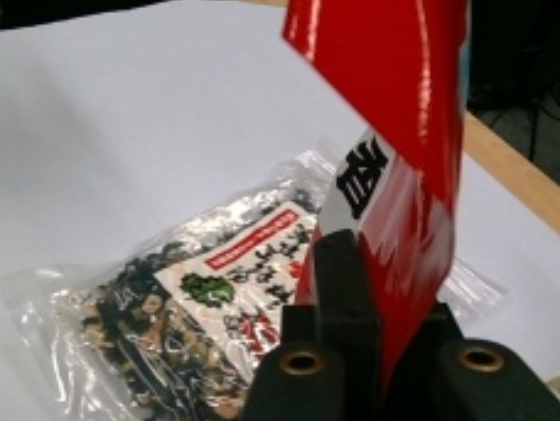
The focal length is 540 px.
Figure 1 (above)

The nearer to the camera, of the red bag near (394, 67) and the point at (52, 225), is the red bag near (394, 67).
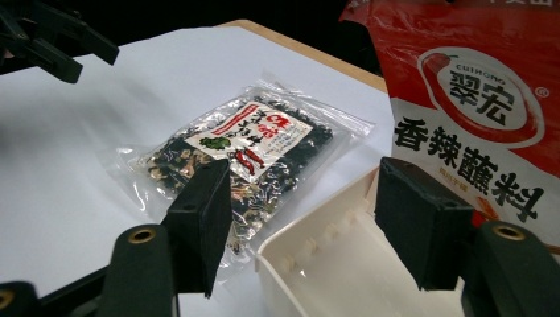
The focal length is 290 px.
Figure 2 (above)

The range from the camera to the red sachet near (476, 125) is 184 mm.
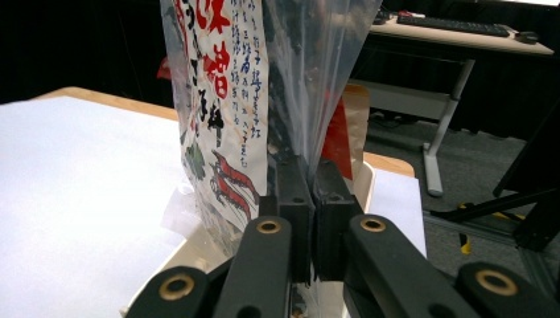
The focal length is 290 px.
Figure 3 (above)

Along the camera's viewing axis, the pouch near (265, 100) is 110 mm out.
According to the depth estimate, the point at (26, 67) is 1206 mm from the camera.
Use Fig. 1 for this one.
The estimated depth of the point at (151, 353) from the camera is 305 mm.
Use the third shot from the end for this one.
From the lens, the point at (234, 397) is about 292 mm away.
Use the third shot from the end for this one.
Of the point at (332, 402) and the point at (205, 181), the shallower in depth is the point at (332, 402).
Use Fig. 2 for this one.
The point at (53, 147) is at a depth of 352 mm.
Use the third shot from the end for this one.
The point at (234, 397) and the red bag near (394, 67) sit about 258 mm from each other.
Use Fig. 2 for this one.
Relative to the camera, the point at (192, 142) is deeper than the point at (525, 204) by 154 mm.
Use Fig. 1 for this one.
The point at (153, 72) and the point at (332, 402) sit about 515 mm from each other.
